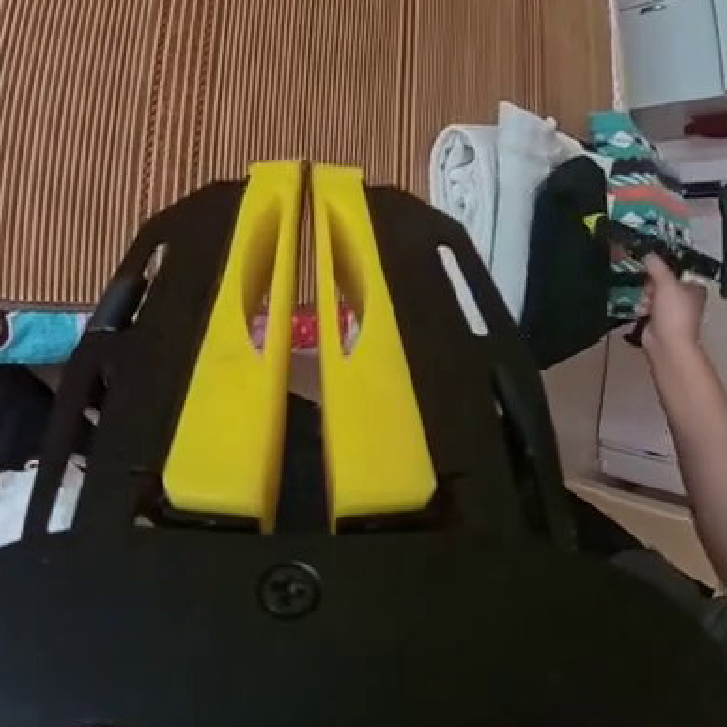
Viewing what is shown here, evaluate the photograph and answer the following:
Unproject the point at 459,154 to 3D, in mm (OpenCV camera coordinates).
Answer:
(126, -257, 629)

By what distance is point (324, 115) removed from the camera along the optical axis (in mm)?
546

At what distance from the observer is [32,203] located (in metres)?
0.40

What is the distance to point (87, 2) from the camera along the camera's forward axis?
0.36m

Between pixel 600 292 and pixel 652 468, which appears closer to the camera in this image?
pixel 600 292

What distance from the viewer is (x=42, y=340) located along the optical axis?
441 millimetres

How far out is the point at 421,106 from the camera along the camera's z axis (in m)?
0.63

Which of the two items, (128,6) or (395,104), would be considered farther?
(395,104)

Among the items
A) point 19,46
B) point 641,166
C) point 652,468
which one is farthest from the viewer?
point 652,468

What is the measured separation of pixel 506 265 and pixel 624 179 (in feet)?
0.95

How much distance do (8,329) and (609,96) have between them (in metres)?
1.09

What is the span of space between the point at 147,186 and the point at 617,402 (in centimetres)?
292.3

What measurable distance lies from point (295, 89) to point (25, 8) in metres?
0.30

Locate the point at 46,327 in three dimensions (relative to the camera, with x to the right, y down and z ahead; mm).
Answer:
(-291, -16, 441)

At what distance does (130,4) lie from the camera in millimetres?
389

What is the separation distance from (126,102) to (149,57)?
0.05 m

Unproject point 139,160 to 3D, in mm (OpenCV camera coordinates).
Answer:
(-212, -181, 442)

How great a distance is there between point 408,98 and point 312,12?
171 millimetres

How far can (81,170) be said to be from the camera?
41.2 cm

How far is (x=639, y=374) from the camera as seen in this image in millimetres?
2716

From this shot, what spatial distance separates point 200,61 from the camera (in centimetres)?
44.6

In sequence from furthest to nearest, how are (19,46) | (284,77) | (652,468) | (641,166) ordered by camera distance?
(652,468)
(641,166)
(284,77)
(19,46)

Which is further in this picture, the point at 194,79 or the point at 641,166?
the point at 641,166
